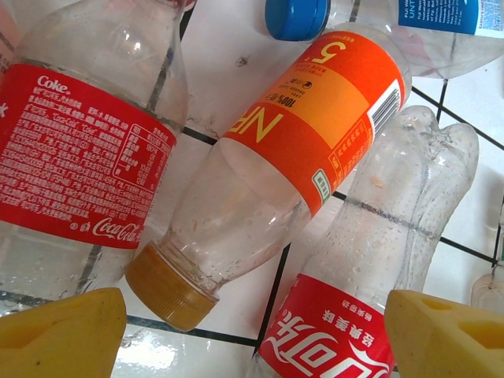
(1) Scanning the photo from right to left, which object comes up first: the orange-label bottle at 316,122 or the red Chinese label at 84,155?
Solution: the orange-label bottle
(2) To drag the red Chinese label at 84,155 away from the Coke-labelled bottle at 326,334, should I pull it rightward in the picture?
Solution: no
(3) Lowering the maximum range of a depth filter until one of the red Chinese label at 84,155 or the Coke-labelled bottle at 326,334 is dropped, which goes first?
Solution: the Coke-labelled bottle
